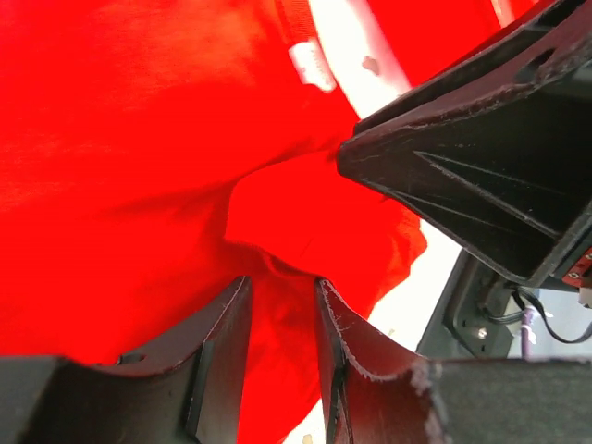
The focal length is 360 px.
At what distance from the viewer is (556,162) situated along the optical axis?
0.093 meters

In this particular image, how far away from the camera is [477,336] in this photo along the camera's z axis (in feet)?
0.978

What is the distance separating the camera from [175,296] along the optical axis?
0.492ft

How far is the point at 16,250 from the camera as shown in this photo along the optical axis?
0.123 metres

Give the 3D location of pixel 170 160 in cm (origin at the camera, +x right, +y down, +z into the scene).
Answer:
(-5.5, -2.7, 15.0)

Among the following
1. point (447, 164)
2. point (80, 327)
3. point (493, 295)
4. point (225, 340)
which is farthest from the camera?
point (493, 295)

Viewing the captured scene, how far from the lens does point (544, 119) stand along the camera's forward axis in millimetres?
87

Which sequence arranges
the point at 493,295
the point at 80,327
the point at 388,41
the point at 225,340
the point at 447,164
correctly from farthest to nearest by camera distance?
the point at 493,295
the point at 388,41
the point at 80,327
the point at 447,164
the point at 225,340

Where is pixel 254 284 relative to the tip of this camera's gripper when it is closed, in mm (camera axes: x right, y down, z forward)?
(-14, 3, 21)

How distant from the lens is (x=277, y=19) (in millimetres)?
183

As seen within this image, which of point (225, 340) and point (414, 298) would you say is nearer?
point (225, 340)

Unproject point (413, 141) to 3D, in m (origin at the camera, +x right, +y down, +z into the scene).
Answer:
(0.036, -0.027, 0.115)

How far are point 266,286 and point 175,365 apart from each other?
112 mm

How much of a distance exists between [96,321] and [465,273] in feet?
0.874

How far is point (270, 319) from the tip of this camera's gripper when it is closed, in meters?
0.033

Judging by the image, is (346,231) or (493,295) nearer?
(346,231)

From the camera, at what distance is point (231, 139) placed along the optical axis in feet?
0.541

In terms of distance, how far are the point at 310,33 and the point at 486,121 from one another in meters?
0.121

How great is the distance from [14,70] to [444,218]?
0.157m

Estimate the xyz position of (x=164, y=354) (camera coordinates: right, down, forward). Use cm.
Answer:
(-2.8, 2.6, 7.2)

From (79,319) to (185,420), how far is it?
0.097 metres

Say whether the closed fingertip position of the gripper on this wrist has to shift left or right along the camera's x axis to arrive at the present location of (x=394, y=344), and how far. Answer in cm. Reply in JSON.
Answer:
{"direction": "right", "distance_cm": 2.9}

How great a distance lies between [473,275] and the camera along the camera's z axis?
0.293 metres

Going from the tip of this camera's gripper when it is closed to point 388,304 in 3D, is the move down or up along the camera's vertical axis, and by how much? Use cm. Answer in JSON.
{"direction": "down", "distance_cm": 3.0}

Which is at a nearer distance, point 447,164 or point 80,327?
point 447,164

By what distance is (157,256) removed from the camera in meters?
0.146

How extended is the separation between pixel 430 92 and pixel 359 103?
0.113 metres
